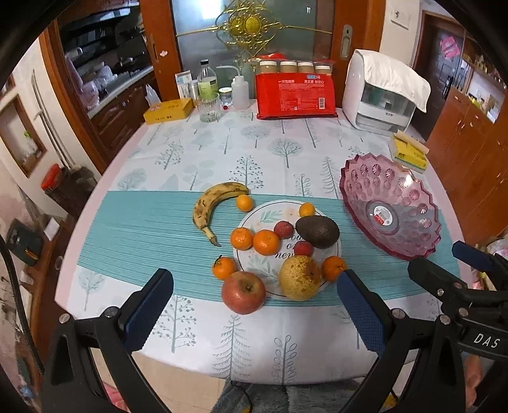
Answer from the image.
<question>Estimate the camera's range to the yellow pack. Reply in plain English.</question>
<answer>It's 442 mm away.</answer>
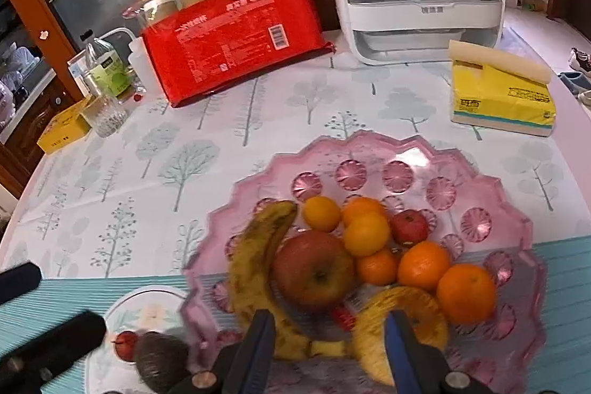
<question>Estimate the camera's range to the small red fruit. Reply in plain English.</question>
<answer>It's 261 mm away.</answer>
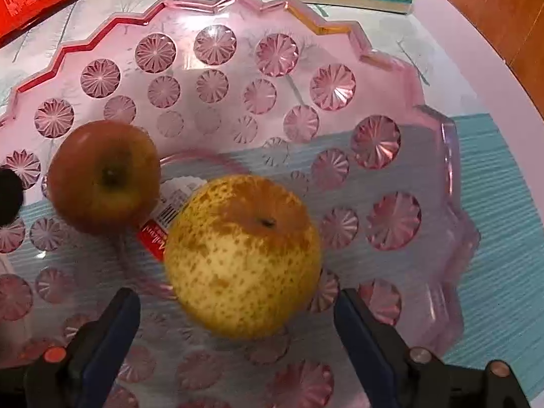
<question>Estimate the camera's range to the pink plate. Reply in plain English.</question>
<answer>It's 127 mm away.</answer>
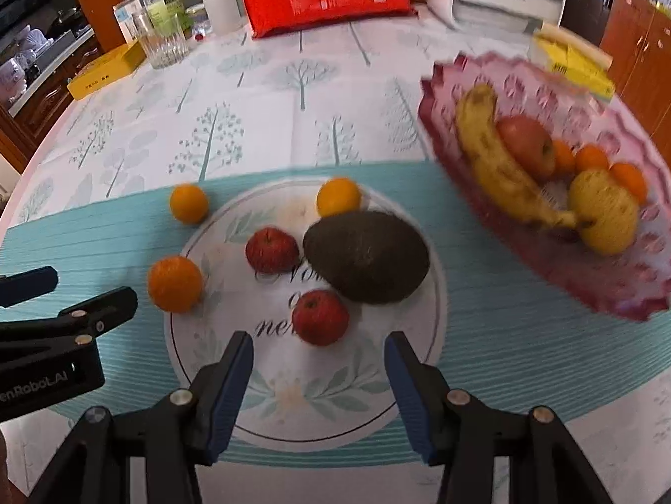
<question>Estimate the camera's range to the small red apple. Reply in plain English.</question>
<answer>It's 167 mm away.</answer>
